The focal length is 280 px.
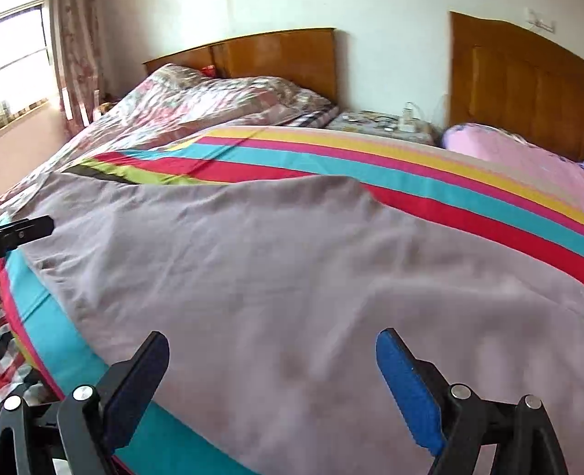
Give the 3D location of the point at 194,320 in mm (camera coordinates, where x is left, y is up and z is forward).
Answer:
(75, -64, 205)

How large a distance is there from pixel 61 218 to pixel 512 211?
67.6 cm

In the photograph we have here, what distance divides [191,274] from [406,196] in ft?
0.86

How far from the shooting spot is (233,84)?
1392 mm

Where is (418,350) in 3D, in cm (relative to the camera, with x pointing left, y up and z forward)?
(-8.8, -7.5, 16.9)

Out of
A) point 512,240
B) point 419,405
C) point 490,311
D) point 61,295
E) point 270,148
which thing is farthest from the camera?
point 270,148

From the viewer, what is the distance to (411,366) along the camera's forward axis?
82 mm

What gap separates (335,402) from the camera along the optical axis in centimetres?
14.9

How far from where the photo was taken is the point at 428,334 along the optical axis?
0.18 m

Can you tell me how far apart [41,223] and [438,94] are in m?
1.65

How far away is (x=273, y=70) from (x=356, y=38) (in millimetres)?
523

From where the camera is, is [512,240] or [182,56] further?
[182,56]

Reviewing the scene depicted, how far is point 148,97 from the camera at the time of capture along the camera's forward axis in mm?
1458

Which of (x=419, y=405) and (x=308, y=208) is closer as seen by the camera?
(x=419, y=405)

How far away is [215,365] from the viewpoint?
17.5cm

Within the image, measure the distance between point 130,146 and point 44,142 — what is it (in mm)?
1493

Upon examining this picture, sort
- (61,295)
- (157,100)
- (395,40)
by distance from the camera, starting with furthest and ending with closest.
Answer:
(157,100) → (395,40) → (61,295)

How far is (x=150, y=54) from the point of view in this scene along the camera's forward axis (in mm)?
1676

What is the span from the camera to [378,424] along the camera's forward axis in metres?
0.13

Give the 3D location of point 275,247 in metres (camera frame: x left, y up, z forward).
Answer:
(0.015, -0.009, 0.259)

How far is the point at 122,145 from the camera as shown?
3.681 feet

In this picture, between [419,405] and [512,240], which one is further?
[512,240]

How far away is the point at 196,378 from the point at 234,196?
205mm
